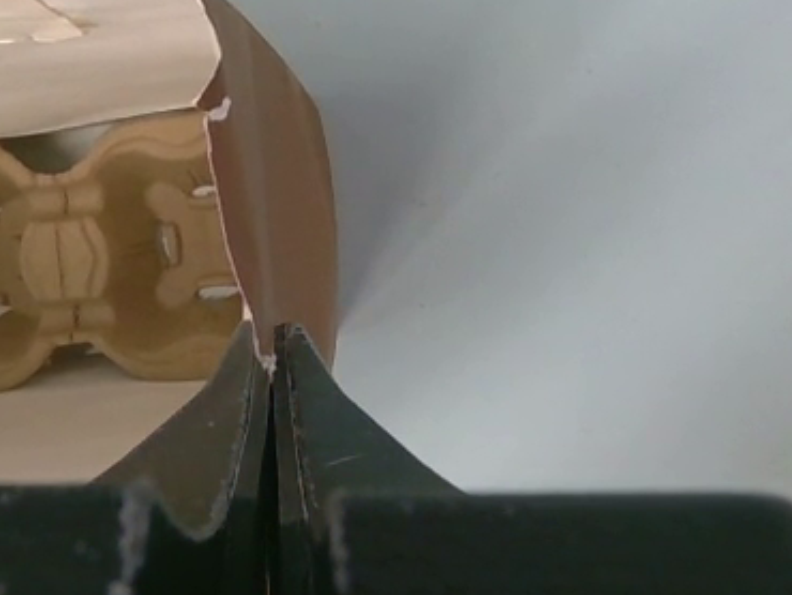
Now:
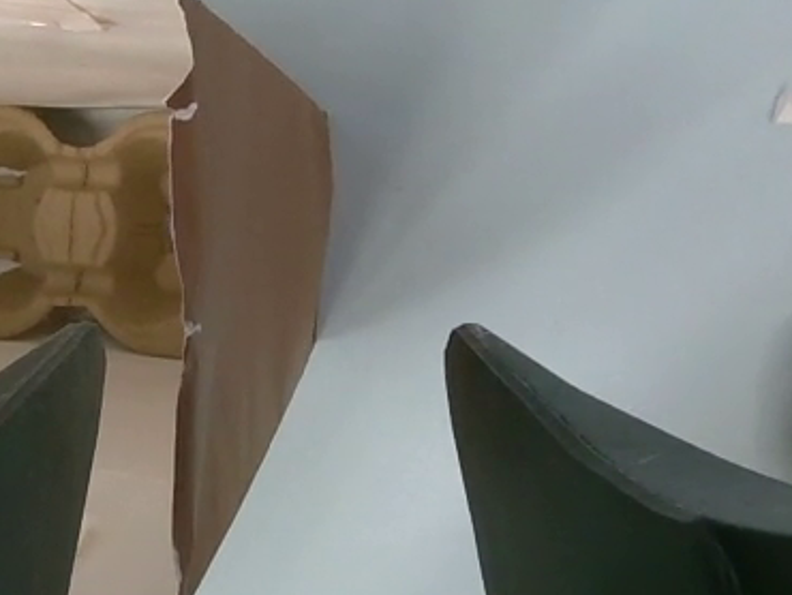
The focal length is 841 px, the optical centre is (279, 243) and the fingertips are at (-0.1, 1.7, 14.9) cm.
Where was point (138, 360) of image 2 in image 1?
[155, 388]
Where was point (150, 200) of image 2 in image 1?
[138, 217]
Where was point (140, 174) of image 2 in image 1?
[122, 192]
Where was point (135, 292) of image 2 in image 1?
[138, 317]
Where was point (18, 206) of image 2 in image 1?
out of view
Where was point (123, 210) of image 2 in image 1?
[111, 233]
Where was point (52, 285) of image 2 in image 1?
[49, 325]
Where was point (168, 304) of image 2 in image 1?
[175, 324]
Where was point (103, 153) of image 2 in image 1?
[81, 176]
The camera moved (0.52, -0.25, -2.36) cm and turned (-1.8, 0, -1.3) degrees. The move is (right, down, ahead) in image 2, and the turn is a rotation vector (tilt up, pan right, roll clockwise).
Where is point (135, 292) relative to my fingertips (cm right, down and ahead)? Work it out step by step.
Same point in image 1: (138, 317)
Lens distortion: small
With the camera's turn undone = (138, 317) rotated by (1.8, 0, 1.3) degrees = (137, 287)
Shift in y = 287 - 292 = -5 px, too small to triangulate
Depth ~ 37.2 cm
Right of the camera = (x - centre x) * depth / focal length = (135 - 279) * 37.2 / 841 = -6.4 cm
Down from the camera = (y - centre y) * depth / focal length = (292 - 243) * 37.2 / 841 = 2.2 cm
From the fingertips = (right, down, depth) - fingertips = (-6.4, 2.2, 37.2) - (-0.1, 1.7, 14.9) = (-6.3, 0.5, 22.3) cm
Would the fingertips close on that exact spot? no
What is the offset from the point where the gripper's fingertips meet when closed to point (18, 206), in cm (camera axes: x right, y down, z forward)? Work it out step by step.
Same point in image 1: out of view, so can't triangulate
Depth ~ 38.4 cm
Right of the camera = (x - centre x) * depth / focal length = (18 - 279) * 38.4 / 841 = -11.9 cm
Down from the camera = (y - centre y) * depth / focal length = (206 - 243) * 38.4 / 841 = -1.7 cm
From the fingertips = (right, down, depth) - fingertips = (-11.9, -1.7, 38.4) - (-0.1, 1.7, 14.9) = (-11.8, -3.4, 23.5) cm
Would the fingertips close on that exact spot? no
